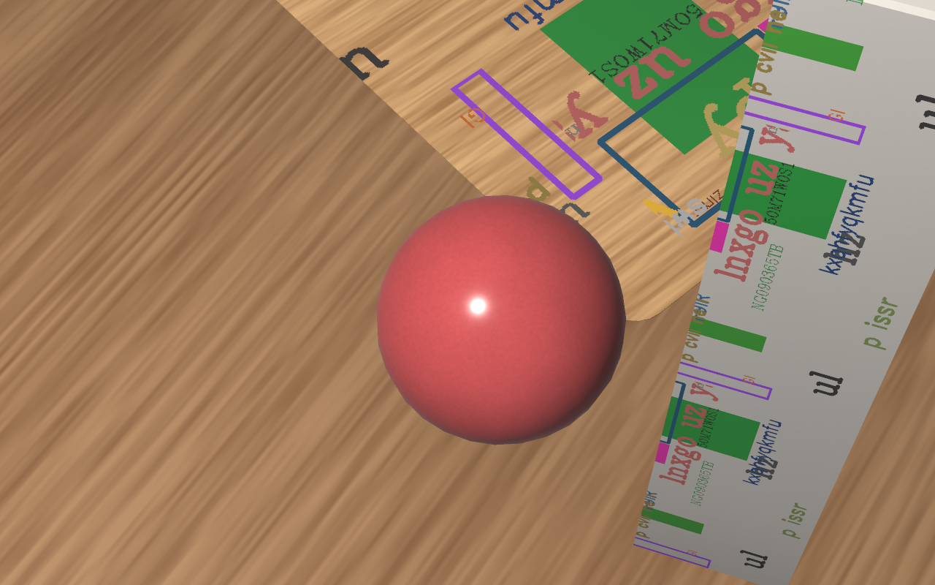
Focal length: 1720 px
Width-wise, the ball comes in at 6 cm.
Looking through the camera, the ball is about 36 cm away.
